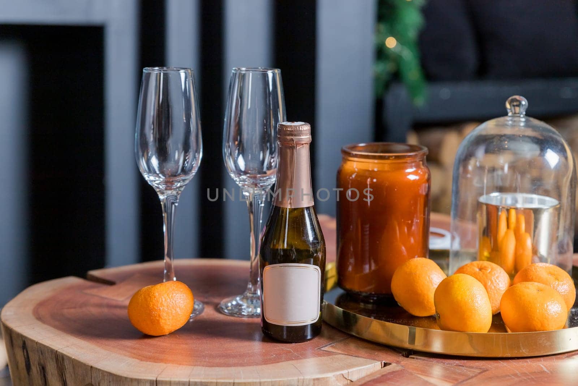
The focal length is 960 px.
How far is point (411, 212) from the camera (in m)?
0.930
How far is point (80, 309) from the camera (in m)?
0.986
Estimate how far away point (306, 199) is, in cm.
87.2
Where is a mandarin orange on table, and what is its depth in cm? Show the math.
Location: (533, 308)
Edges: (500, 304), (567, 312)
Size in the image = √((567 − 500)² + (312 − 304)²) = 67 px
Actual size ≈ 6.0 cm
Distance from the camera = focal length × actual size ÷ size in the image = 960 × 6.0 ÷ 67 = 86.0 cm
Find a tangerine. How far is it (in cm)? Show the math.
Location: (160, 308)
Edges: (129, 319), (192, 296)
Size in the image = √((192 − 129)² + (319 − 296)²) = 67 px
Actual size ≈ 6.2 cm
Distance from the camera = focal length × actual size ÷ size in the image = 960 × 6.2 ÷ 67 = 88.8 cm
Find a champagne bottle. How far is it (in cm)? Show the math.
Location: (292, 245)
Edges: (290, 341), (293, 122)
Size in the image = √((293 − 290)² + (341 − 122)²) = 219 px
Actual size ≈ 19.7 cm
Distance from the camera = focal length × actual size ÷ size in the image = 960 × 19.7 ÷ 219 = 86.4 cm
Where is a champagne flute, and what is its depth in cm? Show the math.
Location: (167, 143)
Edges: (166, 67), (192, 317)
Size in the image = √((192 − 166)² + (317 − 67)²) = 251 px
Actual size ≈ 24.1 cm
Distance from the camera = focal length × actual size ÷ size in the image = 960 × 24.1 ÷ 251 = 92.2 cm
